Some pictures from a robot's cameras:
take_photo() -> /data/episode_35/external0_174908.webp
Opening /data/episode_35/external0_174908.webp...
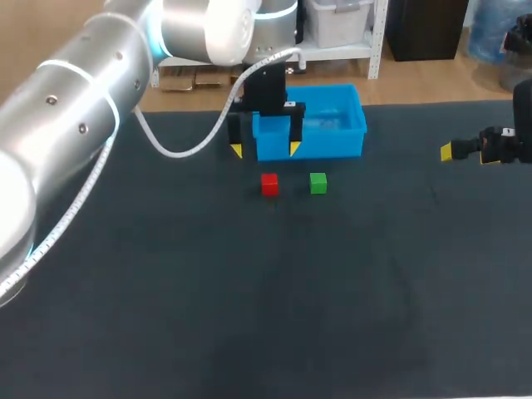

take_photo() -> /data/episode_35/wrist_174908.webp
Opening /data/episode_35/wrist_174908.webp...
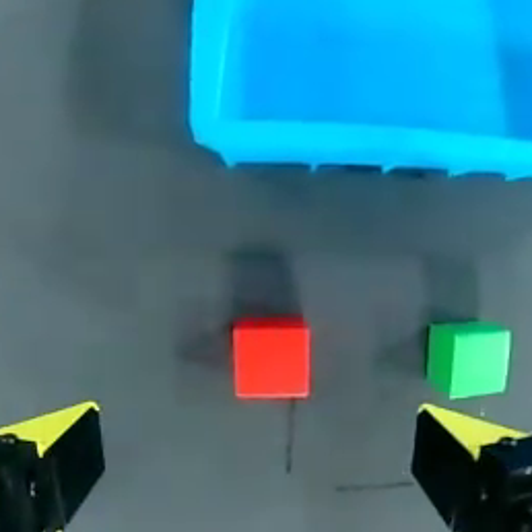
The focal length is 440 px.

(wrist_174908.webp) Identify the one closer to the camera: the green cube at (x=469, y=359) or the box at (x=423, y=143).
The box.

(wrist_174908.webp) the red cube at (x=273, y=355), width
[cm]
3.1cm.

